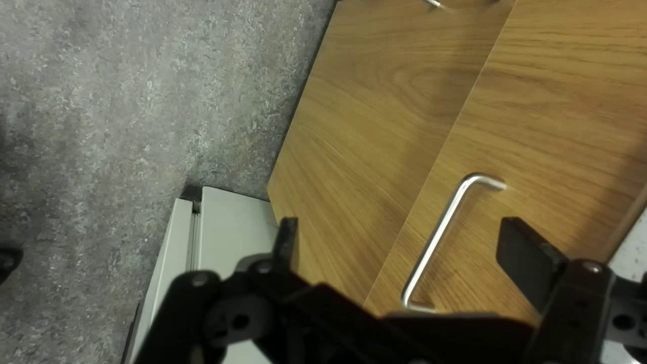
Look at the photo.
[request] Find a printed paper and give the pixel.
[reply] can't see any printed paper
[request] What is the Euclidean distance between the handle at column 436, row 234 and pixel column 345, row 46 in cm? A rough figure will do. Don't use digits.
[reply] fifty centimetres
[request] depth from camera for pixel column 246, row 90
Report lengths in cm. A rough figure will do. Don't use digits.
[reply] ninety-one centimetres
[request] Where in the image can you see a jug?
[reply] not visible
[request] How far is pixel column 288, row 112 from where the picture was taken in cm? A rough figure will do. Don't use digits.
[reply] ninety-five centimetres
